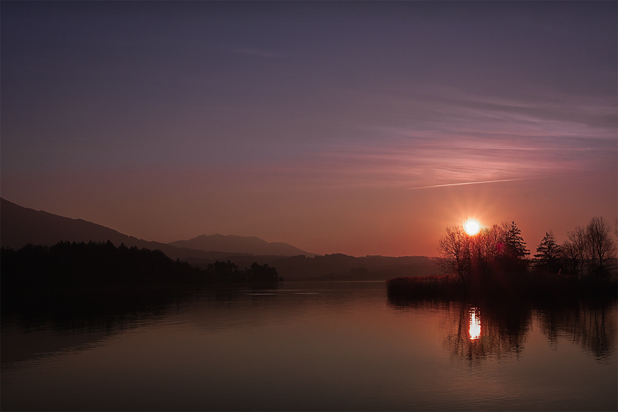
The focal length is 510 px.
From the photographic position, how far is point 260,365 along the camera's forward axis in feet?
70.8

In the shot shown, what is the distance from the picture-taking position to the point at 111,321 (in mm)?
40375

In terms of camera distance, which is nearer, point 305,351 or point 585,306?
point 305,351

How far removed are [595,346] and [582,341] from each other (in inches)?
68.5

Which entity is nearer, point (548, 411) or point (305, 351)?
point (548, 411)

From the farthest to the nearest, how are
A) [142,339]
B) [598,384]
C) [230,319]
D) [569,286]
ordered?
[569,286]
[230,319]
[142,339]
[598,384]

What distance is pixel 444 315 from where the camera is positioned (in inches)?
1673

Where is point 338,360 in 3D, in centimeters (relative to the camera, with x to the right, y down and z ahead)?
(129, 685, 2255)

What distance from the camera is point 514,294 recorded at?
66.2 meters

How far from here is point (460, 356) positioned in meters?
22.9

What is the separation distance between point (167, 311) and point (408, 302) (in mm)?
28706

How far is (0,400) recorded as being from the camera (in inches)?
636

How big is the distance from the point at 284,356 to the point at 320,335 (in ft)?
24.7

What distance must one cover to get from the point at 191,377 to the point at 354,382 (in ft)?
20.3

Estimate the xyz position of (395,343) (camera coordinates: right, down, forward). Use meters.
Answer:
(4.68, 7.41, 27.50)

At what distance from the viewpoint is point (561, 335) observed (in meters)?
29.4

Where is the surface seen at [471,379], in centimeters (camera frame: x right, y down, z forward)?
(585, 626, 1836)

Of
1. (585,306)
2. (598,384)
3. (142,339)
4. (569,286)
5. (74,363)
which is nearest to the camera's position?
(598,384)

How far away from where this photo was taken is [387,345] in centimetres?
2681

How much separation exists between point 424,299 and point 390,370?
159 feet

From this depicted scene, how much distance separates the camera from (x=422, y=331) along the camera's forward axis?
106 feet

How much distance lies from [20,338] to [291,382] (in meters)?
20.4

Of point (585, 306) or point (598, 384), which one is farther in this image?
point (585, 306)
